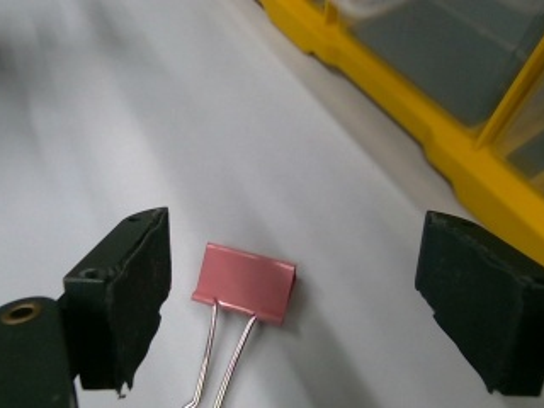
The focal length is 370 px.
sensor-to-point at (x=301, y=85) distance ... 24.1 centimetres
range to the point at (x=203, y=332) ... 16.8 centimetres
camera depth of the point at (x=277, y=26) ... 26.9 centimetres
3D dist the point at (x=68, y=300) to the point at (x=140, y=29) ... 28.0 centimetres
